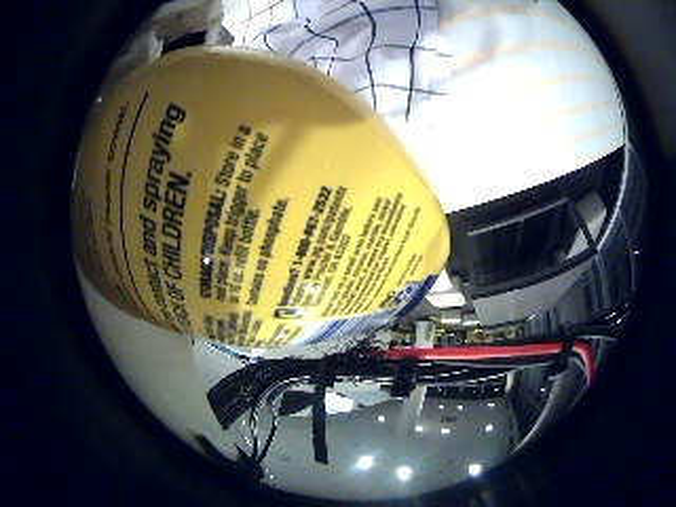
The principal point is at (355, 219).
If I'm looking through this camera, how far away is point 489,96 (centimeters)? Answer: 16
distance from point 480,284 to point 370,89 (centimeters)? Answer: 307
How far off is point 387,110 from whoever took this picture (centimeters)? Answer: 23
